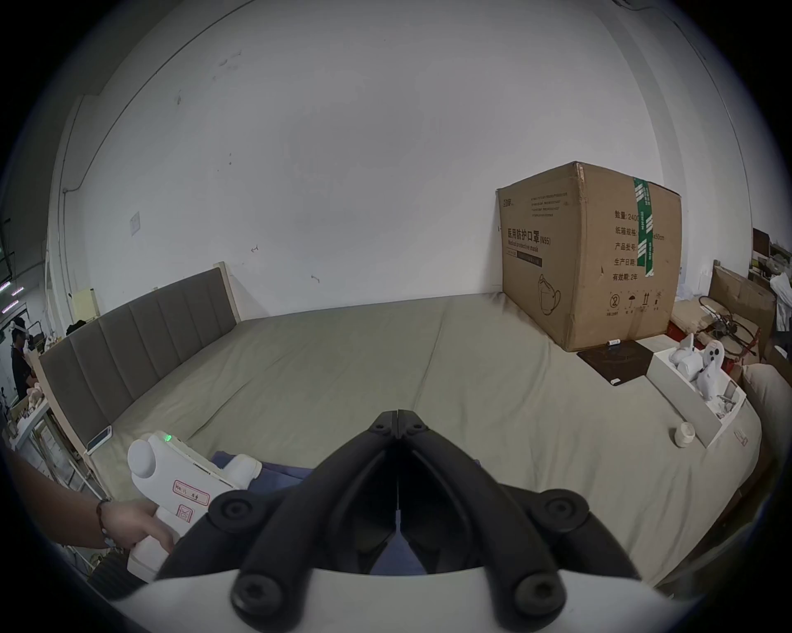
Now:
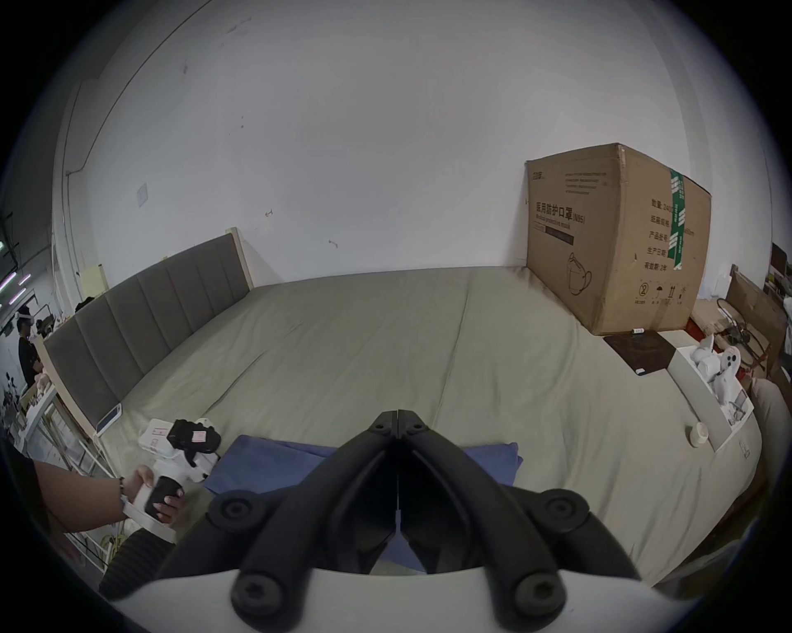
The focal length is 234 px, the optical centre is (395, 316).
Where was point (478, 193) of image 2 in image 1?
[451, 224]
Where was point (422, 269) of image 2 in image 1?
[400, 301]
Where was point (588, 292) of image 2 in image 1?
[558, 311]
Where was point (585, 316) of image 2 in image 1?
[557, 334]
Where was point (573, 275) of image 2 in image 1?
[544, 296]
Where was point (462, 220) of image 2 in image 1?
[437, 252]
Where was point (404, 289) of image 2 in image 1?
[382, 321]
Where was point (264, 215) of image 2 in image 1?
[250, 251]
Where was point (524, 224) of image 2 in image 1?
[497, 251]
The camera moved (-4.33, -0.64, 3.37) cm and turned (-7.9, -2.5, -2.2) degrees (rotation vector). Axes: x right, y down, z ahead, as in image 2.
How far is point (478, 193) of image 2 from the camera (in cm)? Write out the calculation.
Match in image 1: (451, 224)
Lens distortion: too large to triangulate
Depth by eye ~ 89.1 cm
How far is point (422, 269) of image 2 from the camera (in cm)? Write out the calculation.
Match in image 1: (400, 301)
Lens distortion: small
Without the rotation = (400, 301) rotated by (7.9, 2.5, 2.2) degrees = (412, 268)
Disparity in x = 412 - 422 = -10 px
Pixels from centre = 412 - 395 = 17 px
Depth = (focal length * move right - pixels from centre * move ahead) / disparity = (234 * (-4.33) - 17 * 3.37) / (-10) = (-1013.22 - 57.29) / (-10) = -1070.51 / (-10) = 107.1 cm
